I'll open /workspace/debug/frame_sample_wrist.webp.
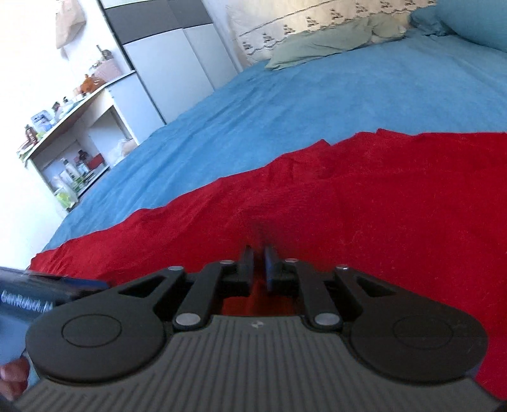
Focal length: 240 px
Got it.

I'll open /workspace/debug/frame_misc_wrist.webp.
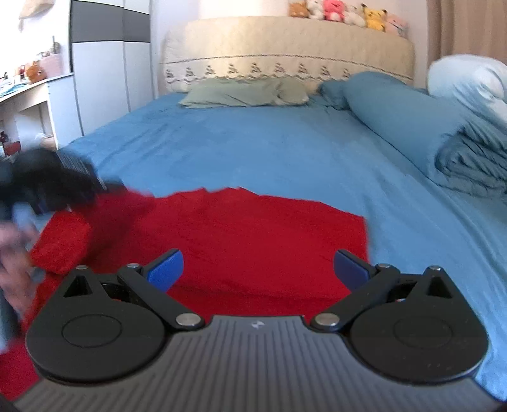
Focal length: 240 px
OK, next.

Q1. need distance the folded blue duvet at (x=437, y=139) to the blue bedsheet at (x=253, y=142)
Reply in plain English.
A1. Straight-line distance, the folded blue duvet at (x=437, y=139) to the blue bedsheet at (x=253, y=142): 47.9 cm.

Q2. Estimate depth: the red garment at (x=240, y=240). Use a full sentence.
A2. The camera's distance to the red garment at (x=240, y=240) comes out to 30.2 cm.

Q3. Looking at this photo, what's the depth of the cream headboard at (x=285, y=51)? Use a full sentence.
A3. Measured from the camera, the cream headboard at (x=285, y=51) is 126.7 cm away.

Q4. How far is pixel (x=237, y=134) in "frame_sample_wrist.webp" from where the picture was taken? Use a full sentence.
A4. The estimated depth of pixel (x=237, y=134) in "frame_sample_wrist.webp" from the camera is 34.0 cm.

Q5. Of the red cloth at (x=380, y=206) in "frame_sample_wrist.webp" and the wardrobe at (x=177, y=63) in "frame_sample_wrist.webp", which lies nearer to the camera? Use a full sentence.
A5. Of the red cloth at (x=380, y=206) in "frame_sample_wrist.webp" and the wardrobe at (x=177, y=63) in "frame_sample_wrist.webp", the one in front from the camera's view is the red cloth.

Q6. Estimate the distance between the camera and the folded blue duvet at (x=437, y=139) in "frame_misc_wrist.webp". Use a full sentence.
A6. Along the camera's viewing axis, the folded blue duvet at (x=437, y=139) in "frame_misc_wrist.webp" is 42.0 cm out.

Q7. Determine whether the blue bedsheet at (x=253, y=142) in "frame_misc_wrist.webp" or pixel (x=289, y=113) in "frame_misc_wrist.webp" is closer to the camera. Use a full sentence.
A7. From the camera's viewpoint, the closer of the blue bedsheet at (x=253, y=142) in "frame_misc_wrist.webp" and pixel (x=289, y=113) in "frame_misc_wrist.webp" is the blue bedsheet at (x=253, y=142) in "frame_misc_wrist.webp".

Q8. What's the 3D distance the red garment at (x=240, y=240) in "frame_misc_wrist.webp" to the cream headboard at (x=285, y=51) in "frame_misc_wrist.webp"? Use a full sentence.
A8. As the crow flies, the red garment at (x=240, y=240) in "frame_misc_wrist.webp" to the cream headboard at (x=285, y=51) in "frame_misc_wrist.webp" is 142.9 cm.

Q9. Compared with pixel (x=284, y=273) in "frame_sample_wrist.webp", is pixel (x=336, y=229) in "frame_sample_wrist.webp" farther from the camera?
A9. yes

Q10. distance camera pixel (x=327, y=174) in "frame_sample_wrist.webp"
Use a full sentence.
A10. Looking through the camera, pixel (x=327, y=174) in "frame_sample_wrist.webp" is about 16.9 cm away.

